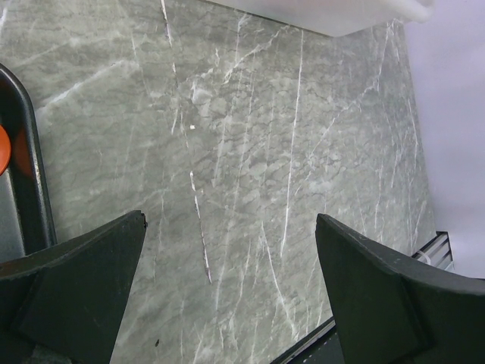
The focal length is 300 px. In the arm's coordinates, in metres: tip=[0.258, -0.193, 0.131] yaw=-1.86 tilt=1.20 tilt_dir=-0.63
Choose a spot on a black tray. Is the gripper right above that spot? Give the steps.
Black tray: at (27, 231)
Where the gripper would land: (139, 226)
Gap right in the image: about -0.074 m
Gap up in the image: about -0.007 m
Image right, in the arm's axes = (cos(yaw), sin(yaw)) = (cos(-1.86), sin(-1.86)) = (-0.285, -0.958)
Image up, in the arm's axes = (-sin(yaw), cos(yaw)) = (0.958, -0.285)
Move = gap right * image right + gap up * image up = -0.074 * (-0.285, -0.958) + (-0.007) * (0.958, -0.285) = (0.014, 0.073) m
Goal = tip + move = (0.258, -0.193) + (0.014, 0.073) = (0.272, -0.120) m
Distance to move = sqrt(0.014^2 + 0.073^2) = 0.074 m
Lined up (within 0.02 m)? 0.074 >= 0.02, so no
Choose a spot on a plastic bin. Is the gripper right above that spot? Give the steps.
Plastic bin: at (336, 18)
Where the gripper would land: (139, 226)
Gap right in the image: about 0.206 m
Gap up in the image: about 0.267 m
Image right, in the arm's axes = (cos(yaw), sin(yaw)) = (cos(-1.86), sin(-1.86)) = (-0.285, -0.958)
Image up, in the arm's axes = (-sin(yaw), cos(yaw)) = (0.958, -0.285)
Move = gap right * image right + gap up * image up = 0.206 * (-0.285, -0.958) + 0.267 * (0.958, -0.285) = (0.197, -0.273) m
Goal = tip + move = (0.258, -0.193) + (0.197, -0.273) = (0.455, -0.466) m
Distance to move = sqrt(0.197^2 + (-0.273)^2) = 0.337 m
Lined up (within 0.02 m)? 0.337 >= 0.02, so no
